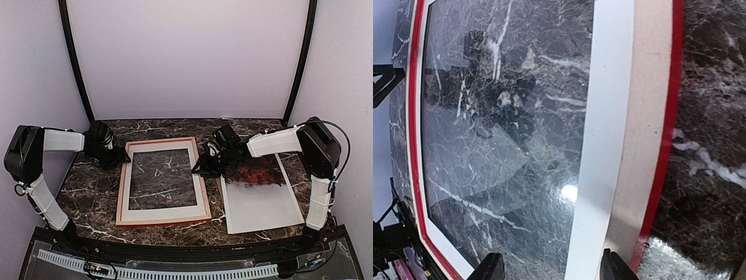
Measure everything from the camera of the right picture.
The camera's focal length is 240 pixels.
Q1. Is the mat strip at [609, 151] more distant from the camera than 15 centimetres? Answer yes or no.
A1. No.

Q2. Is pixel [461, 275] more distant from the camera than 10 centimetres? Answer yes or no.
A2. Yes.

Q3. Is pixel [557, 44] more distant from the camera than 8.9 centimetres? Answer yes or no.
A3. Yes.

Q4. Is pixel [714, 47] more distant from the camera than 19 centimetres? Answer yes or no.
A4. No.

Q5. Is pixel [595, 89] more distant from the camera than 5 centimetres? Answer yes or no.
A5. Yes.

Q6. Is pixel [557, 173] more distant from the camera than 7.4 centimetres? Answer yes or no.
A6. Yes.

